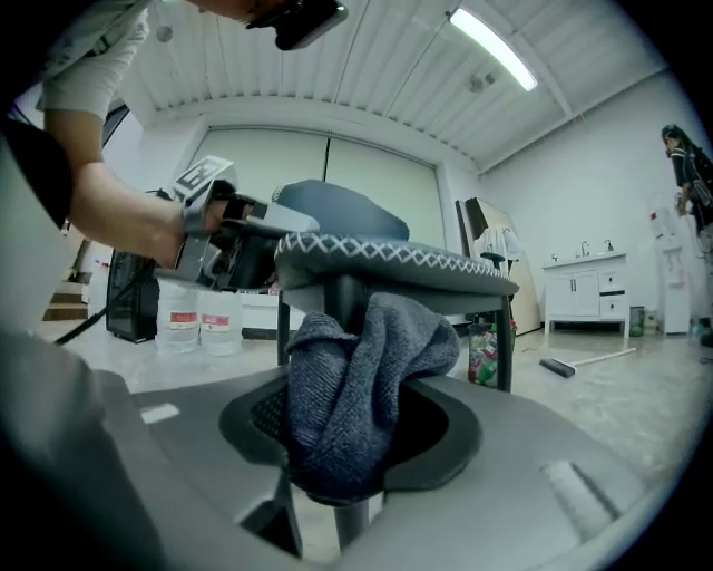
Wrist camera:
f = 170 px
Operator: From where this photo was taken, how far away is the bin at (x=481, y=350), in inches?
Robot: 24.9 in.
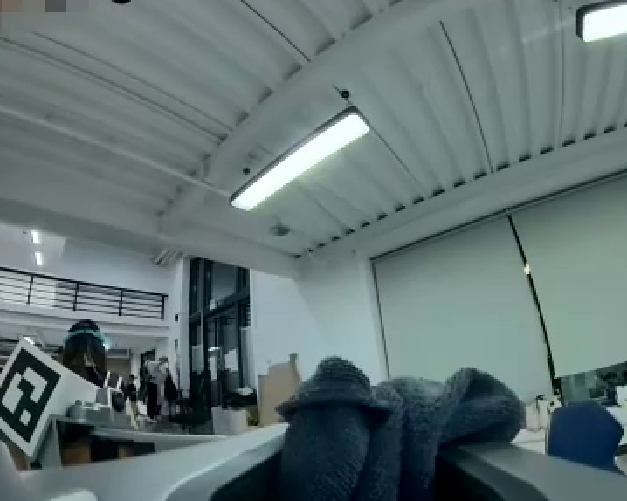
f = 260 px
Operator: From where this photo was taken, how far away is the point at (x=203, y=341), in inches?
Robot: 254.0 in.
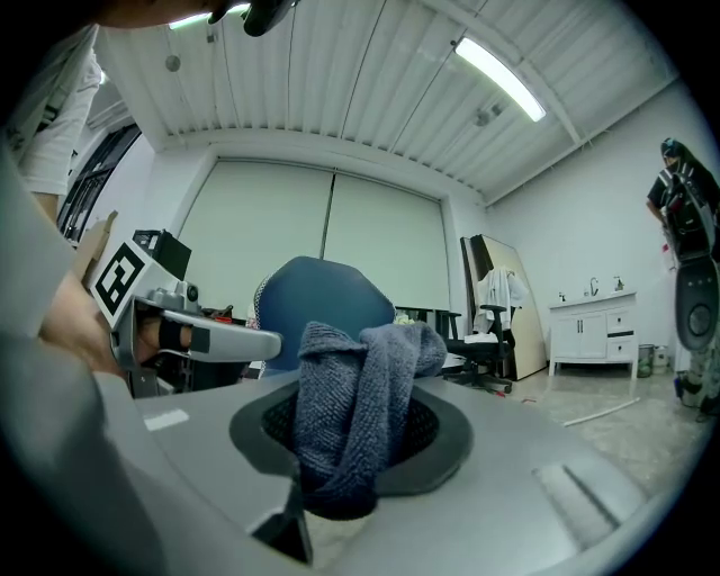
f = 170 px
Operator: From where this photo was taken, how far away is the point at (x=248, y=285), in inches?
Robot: 65.3 in.
